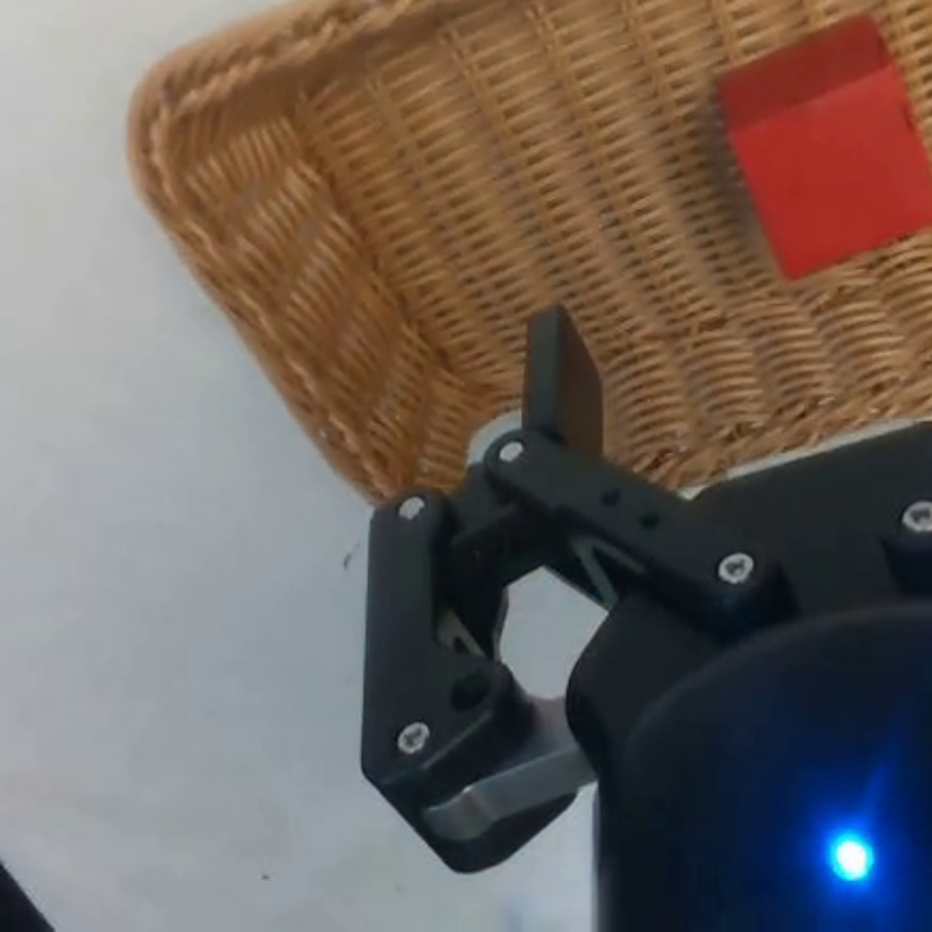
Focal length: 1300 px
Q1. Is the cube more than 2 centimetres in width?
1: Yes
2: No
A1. 1

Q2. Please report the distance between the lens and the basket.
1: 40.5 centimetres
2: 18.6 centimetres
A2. 1

